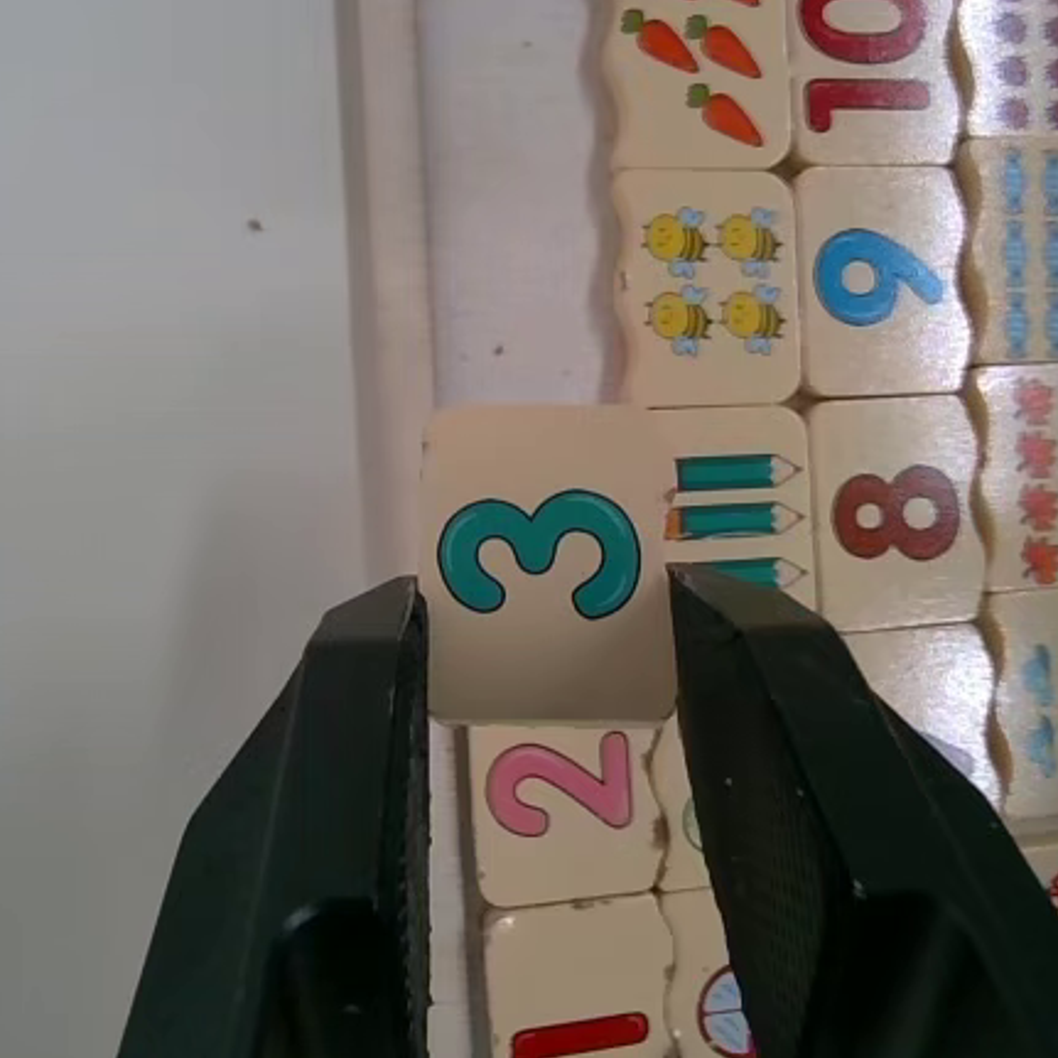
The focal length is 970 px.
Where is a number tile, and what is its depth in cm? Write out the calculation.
Position in the image: (884, 312)
Opposite edges: (880, 168), (889, 394)
Size in the image = √((889 − 880)² + (394 − 168)²) = 226 px
Physical size ≈ 3.5 cm
Depth = focal length × physical size ÷ size in the image = 970 × 3.5 ÷ 226 = 15.0 cm
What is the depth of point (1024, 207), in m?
0.151
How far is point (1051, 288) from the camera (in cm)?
15.2
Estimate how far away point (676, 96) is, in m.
0.144
